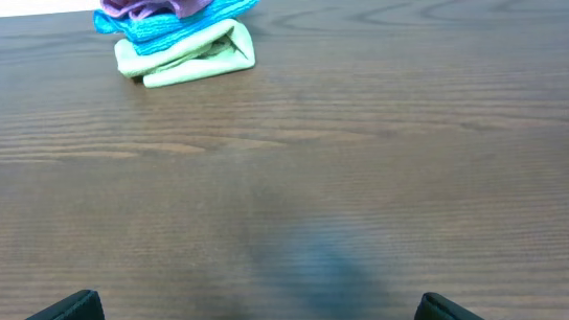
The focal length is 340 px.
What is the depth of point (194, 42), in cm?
36.5
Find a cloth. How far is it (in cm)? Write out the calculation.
Location: (214, 52)
Edge pixels: (119, 67), (251, 41)
Span in the image = sqrt((251 - 119)^2 + (67 - 41)^2) = 135 px
True span ≈ 14.8 cm
Depth = focal length * true span / span in the image = 340 * 14.8 / 135 = 37.3 cm
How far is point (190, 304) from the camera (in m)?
0.221
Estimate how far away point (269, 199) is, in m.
0.274
